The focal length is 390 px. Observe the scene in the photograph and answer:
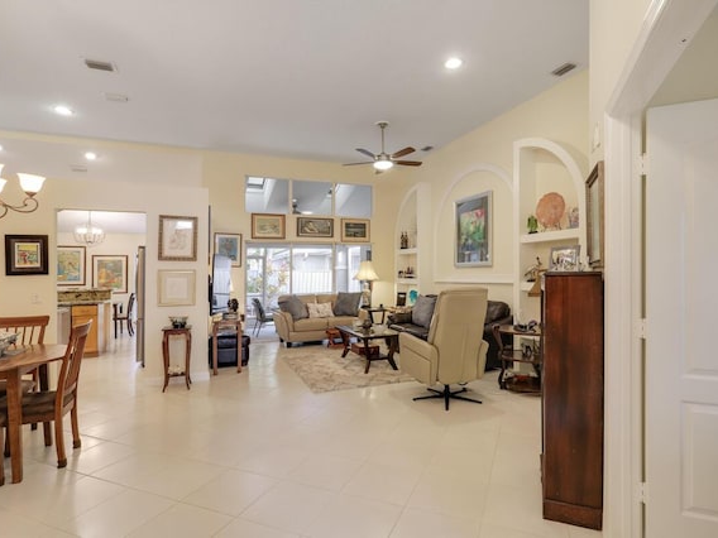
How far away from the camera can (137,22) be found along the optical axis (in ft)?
11.6

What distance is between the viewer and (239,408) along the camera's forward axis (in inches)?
157

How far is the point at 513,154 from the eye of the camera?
17.5ft

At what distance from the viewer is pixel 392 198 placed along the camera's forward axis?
29.2 feet

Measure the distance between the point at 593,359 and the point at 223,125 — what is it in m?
5.97

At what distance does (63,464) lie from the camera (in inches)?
112

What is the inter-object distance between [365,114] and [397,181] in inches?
129

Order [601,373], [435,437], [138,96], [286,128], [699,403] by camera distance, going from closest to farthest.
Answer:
[699,403], [601,373], [435,437], [138,96], [286,128]

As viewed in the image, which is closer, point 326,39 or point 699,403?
point 699,403

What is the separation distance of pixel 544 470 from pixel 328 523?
1250 mm

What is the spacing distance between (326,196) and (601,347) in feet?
23.4

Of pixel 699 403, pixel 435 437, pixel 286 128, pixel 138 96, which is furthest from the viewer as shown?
pixel 286 128

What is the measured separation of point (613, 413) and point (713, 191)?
1079mm

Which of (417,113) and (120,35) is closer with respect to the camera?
(120,35)

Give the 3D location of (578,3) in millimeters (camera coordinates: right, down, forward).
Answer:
(1836, -2225, 3211)

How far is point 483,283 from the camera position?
6088 millimetres

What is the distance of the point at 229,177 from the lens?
7649 millimetres

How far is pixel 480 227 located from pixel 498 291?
1.06 meters

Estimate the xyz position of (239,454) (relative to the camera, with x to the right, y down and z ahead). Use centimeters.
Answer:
(-90, 140, 299)

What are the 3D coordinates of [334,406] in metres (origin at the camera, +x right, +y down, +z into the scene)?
(-0.25, 1.41, 4.03)

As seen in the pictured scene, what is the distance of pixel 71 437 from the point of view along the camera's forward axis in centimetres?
335

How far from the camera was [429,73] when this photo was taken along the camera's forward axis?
14.6 ft

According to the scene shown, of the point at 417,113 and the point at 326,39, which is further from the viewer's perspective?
the point at 417,113
